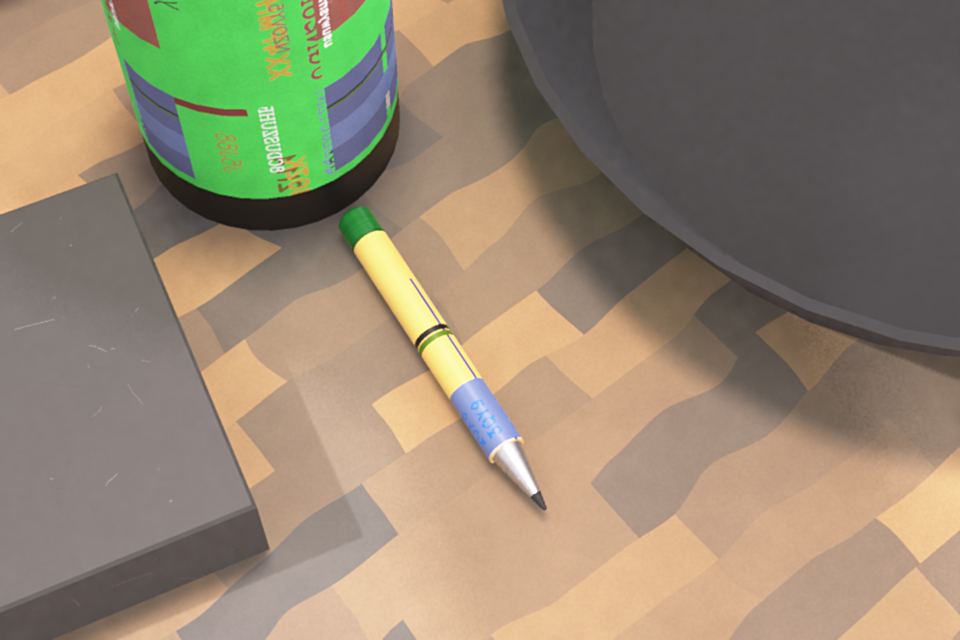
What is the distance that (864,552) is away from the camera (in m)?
0.381

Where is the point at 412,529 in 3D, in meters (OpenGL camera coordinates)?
(-0.015, -0.048, -0.384)

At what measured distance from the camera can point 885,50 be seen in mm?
445

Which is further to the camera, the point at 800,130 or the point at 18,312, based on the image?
the point at 800,130

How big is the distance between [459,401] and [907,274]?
0.115 metres

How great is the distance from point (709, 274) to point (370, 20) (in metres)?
0.106

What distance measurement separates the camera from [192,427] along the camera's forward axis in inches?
14.46

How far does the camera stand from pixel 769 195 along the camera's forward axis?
1.387 feet

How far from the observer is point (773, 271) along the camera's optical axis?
0.412 m

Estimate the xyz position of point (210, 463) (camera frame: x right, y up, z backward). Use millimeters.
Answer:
(-58, -31, -363)

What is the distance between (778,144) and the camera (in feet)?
1.411

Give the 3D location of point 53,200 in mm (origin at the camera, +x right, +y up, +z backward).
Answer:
(-100, 28, -396)

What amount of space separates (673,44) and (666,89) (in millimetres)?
15

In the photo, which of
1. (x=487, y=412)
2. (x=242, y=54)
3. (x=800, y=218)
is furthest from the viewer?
(x=800, y=218)

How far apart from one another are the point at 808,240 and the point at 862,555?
8.1 centimetres

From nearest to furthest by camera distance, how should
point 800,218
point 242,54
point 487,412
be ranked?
point 242,54
point 487,412
point 800,218

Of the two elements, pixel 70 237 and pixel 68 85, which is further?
pixel 68 85

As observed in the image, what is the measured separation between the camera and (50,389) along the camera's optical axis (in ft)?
1.220

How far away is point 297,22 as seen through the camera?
1.169 feet

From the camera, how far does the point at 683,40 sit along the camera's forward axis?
44.6 cm

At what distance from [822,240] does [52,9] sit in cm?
21.5

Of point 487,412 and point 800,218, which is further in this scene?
point 800,218
